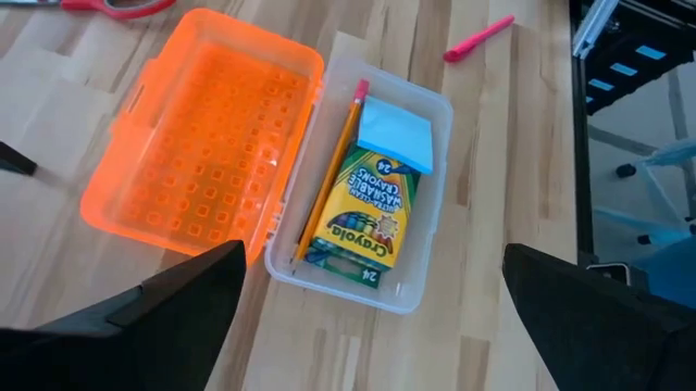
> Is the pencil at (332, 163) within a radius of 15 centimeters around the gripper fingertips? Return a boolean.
False
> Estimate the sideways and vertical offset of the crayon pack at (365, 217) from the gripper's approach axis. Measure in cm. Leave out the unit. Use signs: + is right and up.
(0.3, -6.3)
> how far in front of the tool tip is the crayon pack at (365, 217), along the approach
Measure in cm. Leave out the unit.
18.2
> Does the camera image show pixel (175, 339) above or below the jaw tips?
Below
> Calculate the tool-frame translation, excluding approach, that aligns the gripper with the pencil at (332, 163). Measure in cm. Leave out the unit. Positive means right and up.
(-2.7, -2.5)
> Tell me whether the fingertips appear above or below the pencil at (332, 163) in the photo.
Below
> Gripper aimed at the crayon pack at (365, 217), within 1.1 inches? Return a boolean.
False
